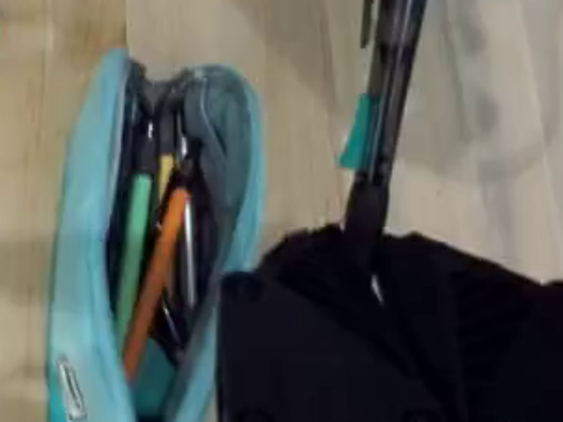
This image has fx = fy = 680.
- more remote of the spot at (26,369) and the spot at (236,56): The spot at (236,56)
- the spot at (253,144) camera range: 338 millimeters
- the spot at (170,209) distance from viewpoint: 372 millimeters
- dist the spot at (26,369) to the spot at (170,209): 123 millimeters
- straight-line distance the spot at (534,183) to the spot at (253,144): 230 millimeters
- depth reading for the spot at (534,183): 477 millimeters
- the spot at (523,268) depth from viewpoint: 461 millimeters
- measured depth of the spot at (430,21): 484 millimeters
